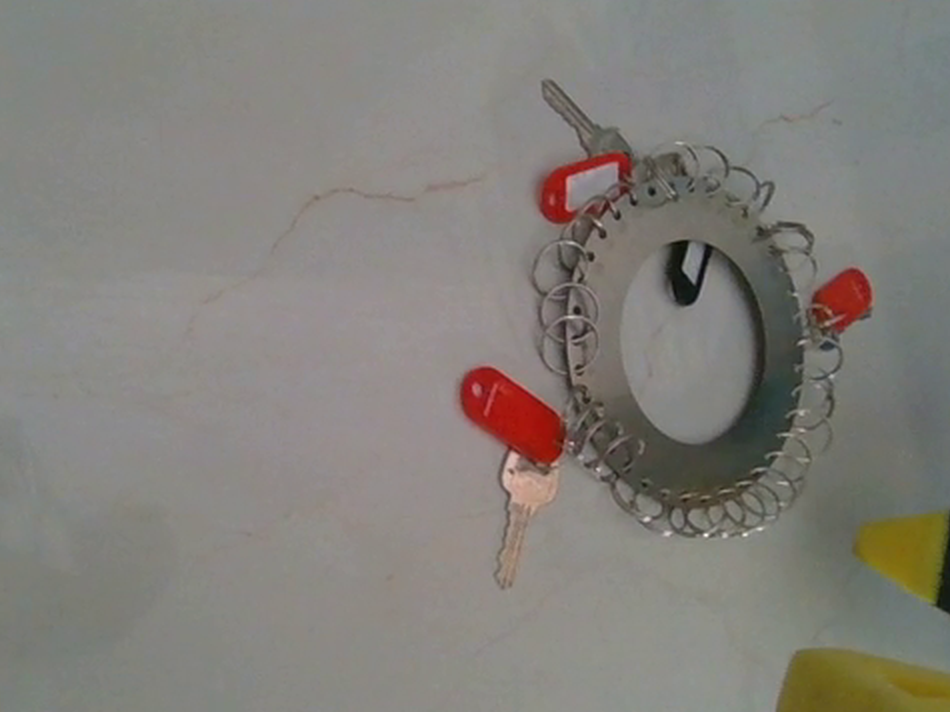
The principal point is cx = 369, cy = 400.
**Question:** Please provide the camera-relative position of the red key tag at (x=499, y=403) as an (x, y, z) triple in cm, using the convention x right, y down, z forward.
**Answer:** (4.7, 0.1, 28.2)

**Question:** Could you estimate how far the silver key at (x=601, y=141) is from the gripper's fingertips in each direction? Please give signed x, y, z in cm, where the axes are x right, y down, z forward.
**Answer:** (9.3, -14.1, 22.8)

